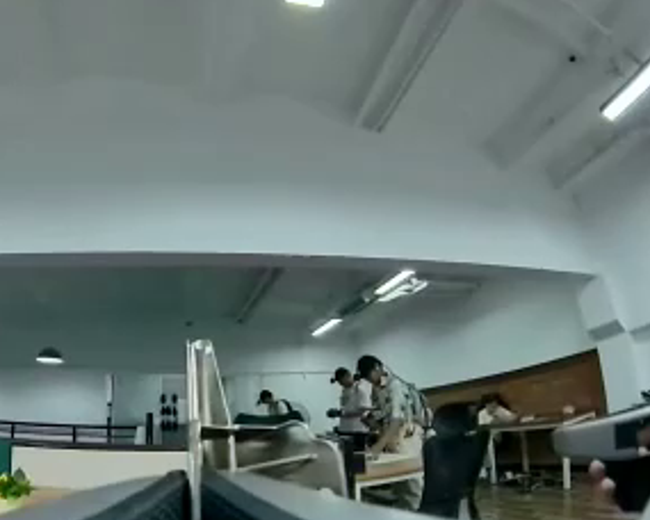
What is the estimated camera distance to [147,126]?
226.9 centimetres

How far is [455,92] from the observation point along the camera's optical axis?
10.265 ft

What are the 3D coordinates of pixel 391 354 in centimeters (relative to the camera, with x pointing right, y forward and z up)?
(122.8, 632.9, -165.0)

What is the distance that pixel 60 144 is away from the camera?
76.24 inches

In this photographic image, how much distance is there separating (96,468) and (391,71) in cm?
330.4

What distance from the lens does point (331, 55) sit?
8.676 feet

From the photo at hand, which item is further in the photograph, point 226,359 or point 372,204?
point 226,359

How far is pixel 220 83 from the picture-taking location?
8.501 feet

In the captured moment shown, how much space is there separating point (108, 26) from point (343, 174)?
2.091 metres

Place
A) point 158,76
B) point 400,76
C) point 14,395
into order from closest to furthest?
point 158,76, point 400,76, point 14,395

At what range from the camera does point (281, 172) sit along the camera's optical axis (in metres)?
2.523

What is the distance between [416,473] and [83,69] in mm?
3842

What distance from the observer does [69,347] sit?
4.394m

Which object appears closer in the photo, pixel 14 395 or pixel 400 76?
pixel 400 76

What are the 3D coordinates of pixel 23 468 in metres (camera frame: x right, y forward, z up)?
(-1.370, 1.029, -1.036)

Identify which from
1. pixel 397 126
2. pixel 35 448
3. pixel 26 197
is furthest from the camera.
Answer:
pixel 397 126

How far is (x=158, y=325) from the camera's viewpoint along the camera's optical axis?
5.259 metres

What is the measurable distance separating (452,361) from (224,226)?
4579mm

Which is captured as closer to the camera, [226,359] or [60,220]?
[60,220]

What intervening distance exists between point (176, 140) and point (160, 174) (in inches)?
13.58

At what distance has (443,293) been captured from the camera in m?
5.613

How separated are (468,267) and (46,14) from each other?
372.5 centimetres

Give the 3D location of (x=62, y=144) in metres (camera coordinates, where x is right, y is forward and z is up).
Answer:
(-1.794, 1.944, 0.920)
